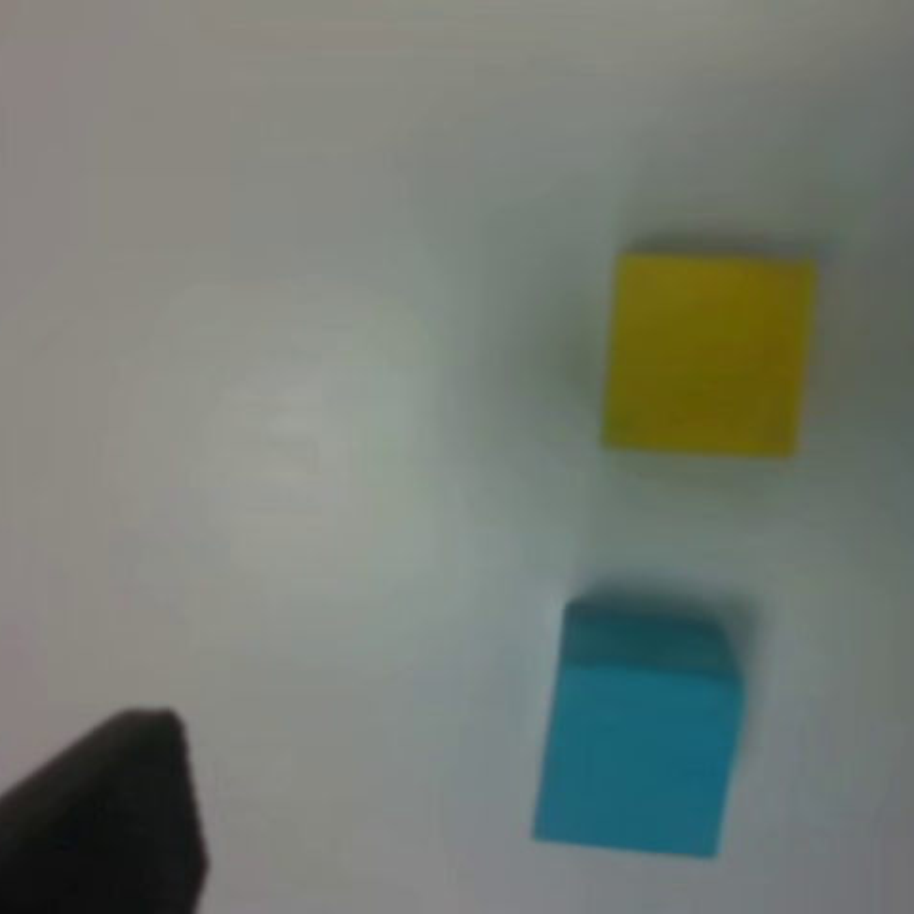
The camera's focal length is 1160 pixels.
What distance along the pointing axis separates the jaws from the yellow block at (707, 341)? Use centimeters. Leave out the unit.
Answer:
12.2
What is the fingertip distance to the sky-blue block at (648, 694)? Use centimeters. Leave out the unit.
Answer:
12.4
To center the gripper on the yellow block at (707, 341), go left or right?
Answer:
right
